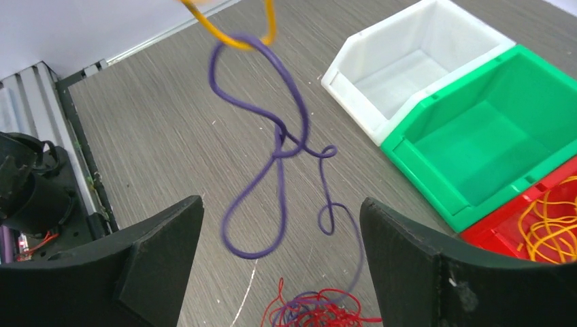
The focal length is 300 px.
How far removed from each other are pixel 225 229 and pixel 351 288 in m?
0.152

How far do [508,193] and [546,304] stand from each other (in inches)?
10.02

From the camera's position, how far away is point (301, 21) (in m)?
0.495

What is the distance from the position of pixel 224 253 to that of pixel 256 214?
0.184 feet

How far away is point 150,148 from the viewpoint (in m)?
0.408

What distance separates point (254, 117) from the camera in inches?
16.23

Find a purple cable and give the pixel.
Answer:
[282, 135]

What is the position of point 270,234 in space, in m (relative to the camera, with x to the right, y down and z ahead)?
(-0.016, 0.075, 0.334)

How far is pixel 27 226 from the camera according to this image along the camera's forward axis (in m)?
0.324

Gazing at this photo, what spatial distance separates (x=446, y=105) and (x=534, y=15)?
0.950 ft

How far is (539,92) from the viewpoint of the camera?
1.040 ft

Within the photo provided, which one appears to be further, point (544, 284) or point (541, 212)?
point (541, 212)

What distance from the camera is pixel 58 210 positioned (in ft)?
1.125

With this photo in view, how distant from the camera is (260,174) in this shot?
36.3 centimetres

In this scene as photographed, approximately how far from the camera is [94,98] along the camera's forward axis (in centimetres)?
46.4

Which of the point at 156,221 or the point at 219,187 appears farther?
the point at 219,187

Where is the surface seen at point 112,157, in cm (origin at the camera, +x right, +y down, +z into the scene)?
(-24.0, -1.3, 40.7)

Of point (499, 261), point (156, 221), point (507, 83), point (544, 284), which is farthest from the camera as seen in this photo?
point (507, 83)
